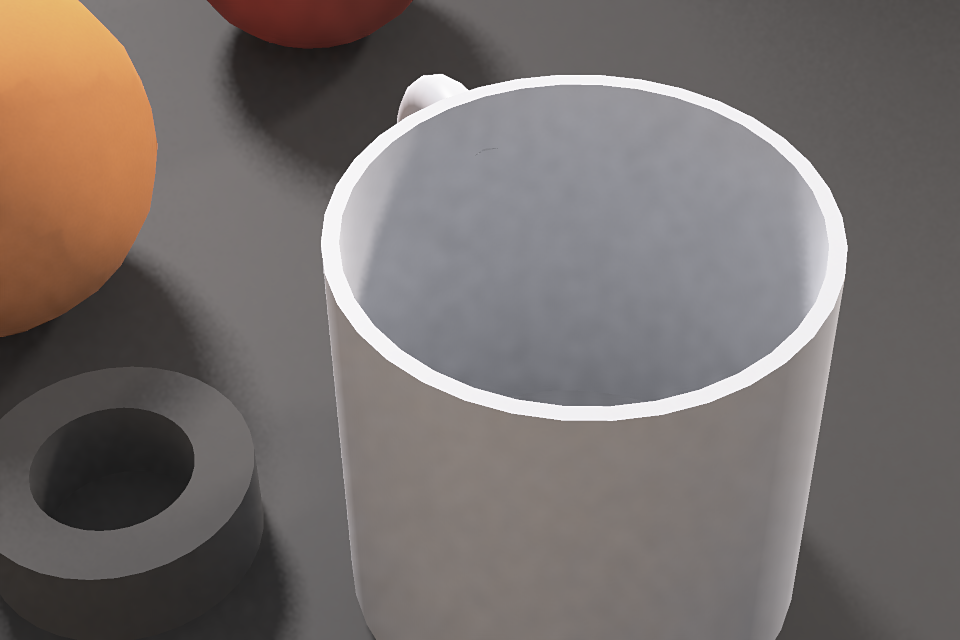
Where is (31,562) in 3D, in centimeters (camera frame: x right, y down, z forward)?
(-8.3, 4.5, 34.2)

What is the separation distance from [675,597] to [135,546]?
4.05 inches

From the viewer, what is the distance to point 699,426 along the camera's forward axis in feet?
0.925

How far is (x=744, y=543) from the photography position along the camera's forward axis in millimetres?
311

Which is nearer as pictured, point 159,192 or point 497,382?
point 497,382

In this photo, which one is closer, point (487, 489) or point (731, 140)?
point (487, 489)

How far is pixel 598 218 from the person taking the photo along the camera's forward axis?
35.9cm

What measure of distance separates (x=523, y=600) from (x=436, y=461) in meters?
0.032

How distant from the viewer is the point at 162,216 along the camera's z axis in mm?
442

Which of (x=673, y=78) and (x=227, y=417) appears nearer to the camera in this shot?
(x=227, y=417)

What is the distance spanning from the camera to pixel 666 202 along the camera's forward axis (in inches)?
13.83

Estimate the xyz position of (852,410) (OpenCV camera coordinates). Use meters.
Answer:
(0.079, 0.019, 0.393)

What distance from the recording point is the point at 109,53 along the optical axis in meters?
0.388

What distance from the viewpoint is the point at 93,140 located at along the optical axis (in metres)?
0.375

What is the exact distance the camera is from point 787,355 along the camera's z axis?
0.938ft

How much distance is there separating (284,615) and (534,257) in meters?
0.085

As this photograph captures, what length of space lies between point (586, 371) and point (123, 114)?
11.1 centimetres
